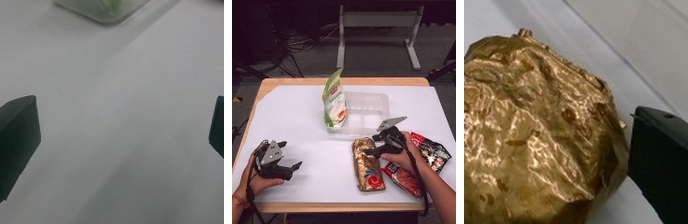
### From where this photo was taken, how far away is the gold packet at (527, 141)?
0.108 metres

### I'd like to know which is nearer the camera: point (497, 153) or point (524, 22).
point (497, 153)

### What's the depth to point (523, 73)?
0.114 metres

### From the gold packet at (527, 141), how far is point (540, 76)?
0.025 metres

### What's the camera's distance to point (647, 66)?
0.140 metres

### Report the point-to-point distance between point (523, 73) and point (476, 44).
0.027 metres

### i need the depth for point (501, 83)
0.113 metres

